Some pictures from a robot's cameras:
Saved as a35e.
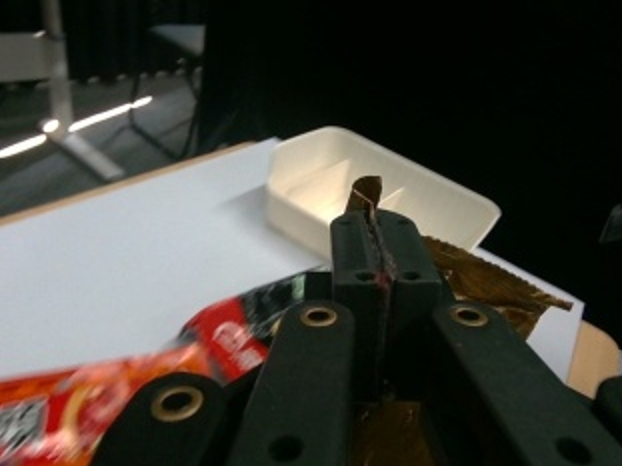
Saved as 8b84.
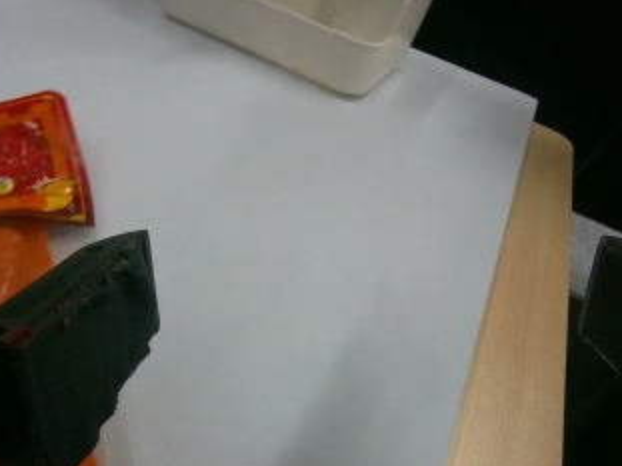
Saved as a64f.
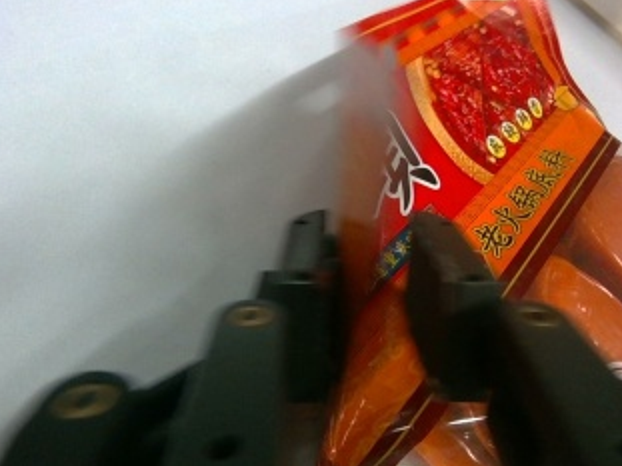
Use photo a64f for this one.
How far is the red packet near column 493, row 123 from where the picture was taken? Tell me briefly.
5.7 inches.

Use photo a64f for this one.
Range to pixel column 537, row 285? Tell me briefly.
The depth is 4.4 inches.

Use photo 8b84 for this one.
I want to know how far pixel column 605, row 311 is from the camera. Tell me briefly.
3.0 inches, roughly.

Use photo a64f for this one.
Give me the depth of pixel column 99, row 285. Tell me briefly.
3.8 inches or so.

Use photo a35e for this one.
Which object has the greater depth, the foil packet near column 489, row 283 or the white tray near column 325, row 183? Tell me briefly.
My answer is the white tray.

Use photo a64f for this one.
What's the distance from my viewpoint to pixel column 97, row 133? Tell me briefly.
Approximately 4.5 inches.

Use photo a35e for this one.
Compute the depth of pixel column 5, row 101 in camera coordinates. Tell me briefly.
Depth: 75.4 inches.

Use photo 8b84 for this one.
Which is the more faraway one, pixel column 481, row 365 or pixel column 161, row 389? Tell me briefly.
Probably pixel column 481, row 365.

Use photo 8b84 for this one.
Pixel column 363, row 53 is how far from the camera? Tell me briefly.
13.3 inches, roughly.

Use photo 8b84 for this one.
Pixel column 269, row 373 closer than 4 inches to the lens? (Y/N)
N

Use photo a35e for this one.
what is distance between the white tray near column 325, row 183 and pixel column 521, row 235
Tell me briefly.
Looks like 29.9 inches.

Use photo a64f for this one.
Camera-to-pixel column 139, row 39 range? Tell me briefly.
Somewhere near 5.2 inches.

